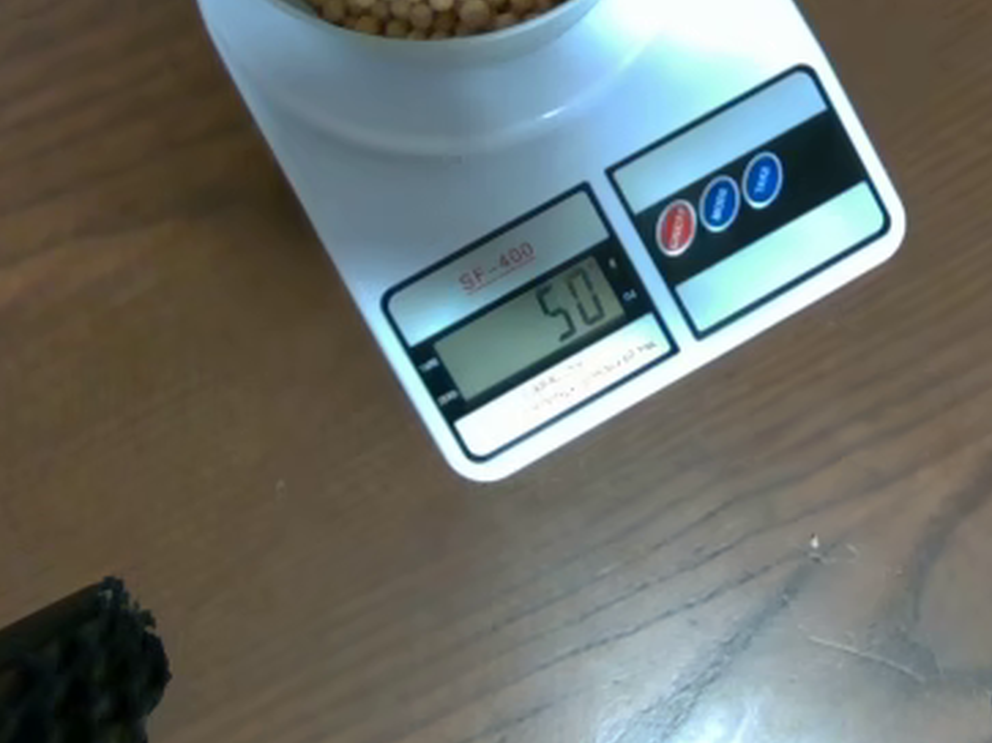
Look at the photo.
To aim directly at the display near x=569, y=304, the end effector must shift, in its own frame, down.
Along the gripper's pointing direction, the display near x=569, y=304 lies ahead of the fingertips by 16 centimetres.
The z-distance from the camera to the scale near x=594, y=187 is 25 centimetres.
